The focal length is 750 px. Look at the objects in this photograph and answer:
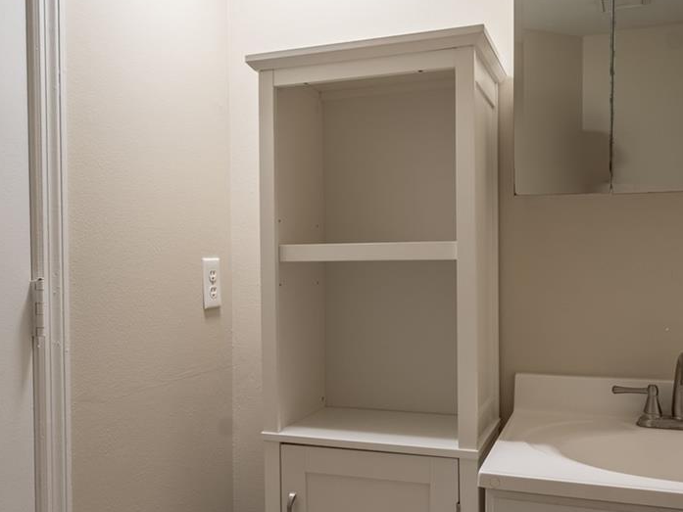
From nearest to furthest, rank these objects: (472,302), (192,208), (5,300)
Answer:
(5,300), (472,302), (192,208)

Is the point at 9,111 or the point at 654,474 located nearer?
the point at 9,111

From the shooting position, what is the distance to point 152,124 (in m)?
1.58

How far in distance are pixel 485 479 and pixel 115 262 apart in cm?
80

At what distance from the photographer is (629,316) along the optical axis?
1.66 meters

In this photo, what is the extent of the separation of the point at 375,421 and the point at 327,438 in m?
0.20

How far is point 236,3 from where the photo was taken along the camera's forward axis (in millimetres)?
1943

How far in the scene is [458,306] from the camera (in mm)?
1437

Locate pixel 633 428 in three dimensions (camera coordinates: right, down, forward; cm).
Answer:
(60, 36, 157)

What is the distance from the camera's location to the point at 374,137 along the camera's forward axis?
177 centimetres

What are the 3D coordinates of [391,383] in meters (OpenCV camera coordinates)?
(0.11, 0.30, 1.76)

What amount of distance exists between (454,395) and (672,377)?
0.46 metres

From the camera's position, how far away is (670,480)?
4.80 feet

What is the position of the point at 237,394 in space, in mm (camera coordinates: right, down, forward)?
(-274, 360, 1911)

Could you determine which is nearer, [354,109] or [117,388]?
[117,388]

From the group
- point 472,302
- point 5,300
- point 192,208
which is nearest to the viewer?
point 5,300

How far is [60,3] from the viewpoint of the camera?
1289mm

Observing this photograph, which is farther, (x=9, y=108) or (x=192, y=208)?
(x=192, y=208)

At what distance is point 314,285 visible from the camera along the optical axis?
173cm

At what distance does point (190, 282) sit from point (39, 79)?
2.01 feet

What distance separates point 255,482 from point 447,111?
104 centimetres

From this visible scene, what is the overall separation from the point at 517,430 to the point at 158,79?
3.49ft

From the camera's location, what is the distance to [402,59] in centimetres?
142
